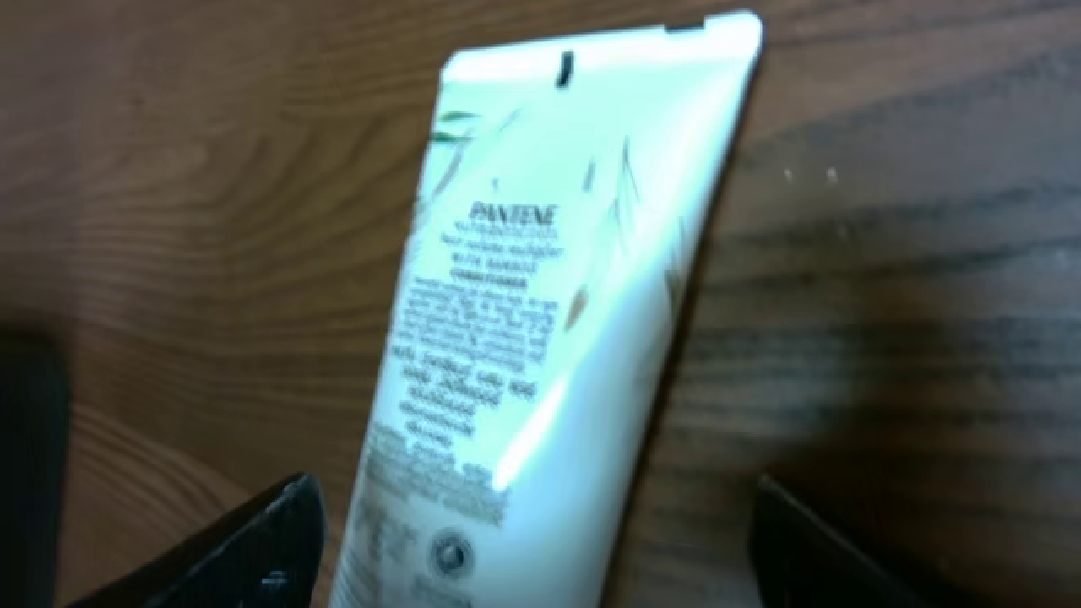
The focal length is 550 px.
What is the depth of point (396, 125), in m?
0.158
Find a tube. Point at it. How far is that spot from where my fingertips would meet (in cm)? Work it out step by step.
Where the fingertips would meet: pixel (534, 502), depth ≈ 9.5 cm
Tube: pixel (583, 124), depth ≈ 10.8 cm
Forward = object depth - fingertip depth = 10.8 - 9.5 = 1.3 cm
Right of the fingertips ≈ 1.0 cm
Down from the fingertips ≈ -7.0 cm
Total distance = √(forward² + right² + down²) = √(1.3² + 1.0² + (-7.0)²) = 7.2 cm
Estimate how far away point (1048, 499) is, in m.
0.079
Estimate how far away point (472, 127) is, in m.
0.124
